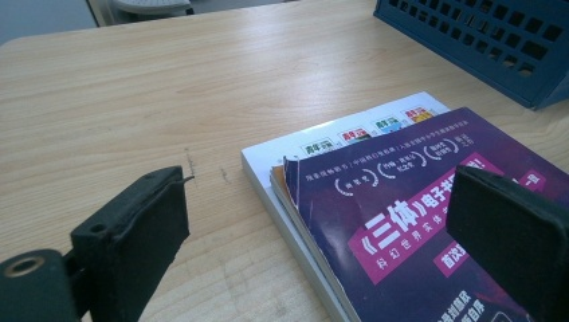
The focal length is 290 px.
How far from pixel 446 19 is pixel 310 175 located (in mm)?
293

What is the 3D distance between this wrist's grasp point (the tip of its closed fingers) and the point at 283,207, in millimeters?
65

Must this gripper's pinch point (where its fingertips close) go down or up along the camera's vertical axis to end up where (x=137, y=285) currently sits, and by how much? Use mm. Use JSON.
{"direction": "down", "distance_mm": 20}

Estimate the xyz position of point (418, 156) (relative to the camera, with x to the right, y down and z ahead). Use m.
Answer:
(0.092, -0.003, 0.201)

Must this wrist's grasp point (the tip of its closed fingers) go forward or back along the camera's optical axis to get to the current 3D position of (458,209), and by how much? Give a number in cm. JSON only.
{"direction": "back", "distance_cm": 2.2}

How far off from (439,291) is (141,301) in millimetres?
133

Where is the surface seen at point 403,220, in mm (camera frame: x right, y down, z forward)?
(67, 34, 165)

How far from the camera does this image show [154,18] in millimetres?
1610

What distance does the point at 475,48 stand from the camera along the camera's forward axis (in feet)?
1.050

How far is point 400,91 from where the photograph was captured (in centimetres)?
30.2

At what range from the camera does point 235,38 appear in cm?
36.6

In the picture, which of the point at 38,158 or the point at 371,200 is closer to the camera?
the point at 371,200

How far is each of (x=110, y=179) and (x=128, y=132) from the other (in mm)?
50

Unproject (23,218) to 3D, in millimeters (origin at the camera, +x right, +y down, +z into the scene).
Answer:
(-167, 36, 185)

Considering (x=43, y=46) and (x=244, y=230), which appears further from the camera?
(x=43, y=46)

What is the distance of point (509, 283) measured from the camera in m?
0.073

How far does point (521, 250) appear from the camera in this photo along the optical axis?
68mm

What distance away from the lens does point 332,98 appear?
0.287 m

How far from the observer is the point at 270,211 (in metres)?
0.189

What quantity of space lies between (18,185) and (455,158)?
1.002ft

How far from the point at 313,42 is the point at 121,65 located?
0.224 m

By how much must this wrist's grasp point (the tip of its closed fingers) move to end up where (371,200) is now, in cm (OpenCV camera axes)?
(4.1, 1.6, 5.8)

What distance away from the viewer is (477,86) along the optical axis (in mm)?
315

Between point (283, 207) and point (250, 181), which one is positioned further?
point (250, 181)

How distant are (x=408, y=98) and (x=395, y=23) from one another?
0.660 ft

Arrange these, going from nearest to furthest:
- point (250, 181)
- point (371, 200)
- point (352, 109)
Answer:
1. point (371, 200)
2. point (250, 181)
3. point (352, 109)

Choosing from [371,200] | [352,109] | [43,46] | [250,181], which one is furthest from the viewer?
[43,46]
